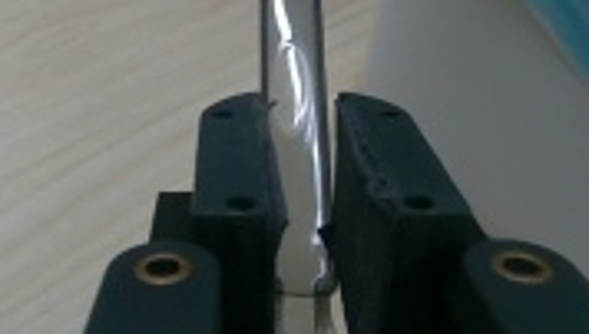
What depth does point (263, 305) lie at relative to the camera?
8.2 centimetres

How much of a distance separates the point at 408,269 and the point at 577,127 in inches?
6.04

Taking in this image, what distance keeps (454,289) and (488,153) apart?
0.177 metres

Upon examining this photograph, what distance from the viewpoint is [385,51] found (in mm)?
270

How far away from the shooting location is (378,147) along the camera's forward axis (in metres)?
0.093

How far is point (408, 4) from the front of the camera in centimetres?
24.4

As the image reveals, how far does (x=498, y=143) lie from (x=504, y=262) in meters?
0.171

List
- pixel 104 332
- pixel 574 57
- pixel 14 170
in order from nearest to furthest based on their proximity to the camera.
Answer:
1. pixel 104 332
2. pixel 574 57
3. pixel 14 170

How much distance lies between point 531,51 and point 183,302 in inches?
6.65

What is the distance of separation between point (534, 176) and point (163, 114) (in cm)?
14.1

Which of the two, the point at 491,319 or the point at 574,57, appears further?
the point at 574,57

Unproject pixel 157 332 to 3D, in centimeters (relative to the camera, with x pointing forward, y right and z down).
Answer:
(6.2, -1.2, 1.4)

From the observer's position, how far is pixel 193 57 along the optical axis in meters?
0.309

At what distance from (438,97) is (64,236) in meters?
0.138

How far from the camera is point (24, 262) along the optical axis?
238 mm

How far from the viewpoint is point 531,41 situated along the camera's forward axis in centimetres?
20.7

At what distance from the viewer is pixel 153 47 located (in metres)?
0.309

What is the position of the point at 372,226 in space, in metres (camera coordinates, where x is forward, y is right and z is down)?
(0.084, 0.009, 0.007)

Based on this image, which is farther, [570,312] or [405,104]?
[405,104]

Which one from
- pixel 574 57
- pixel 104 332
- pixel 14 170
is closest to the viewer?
pixel 104 332

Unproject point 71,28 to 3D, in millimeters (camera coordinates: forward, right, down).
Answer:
(309, -99, -62)

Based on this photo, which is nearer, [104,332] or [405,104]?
[104,332]

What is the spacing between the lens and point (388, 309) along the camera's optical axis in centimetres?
8.2
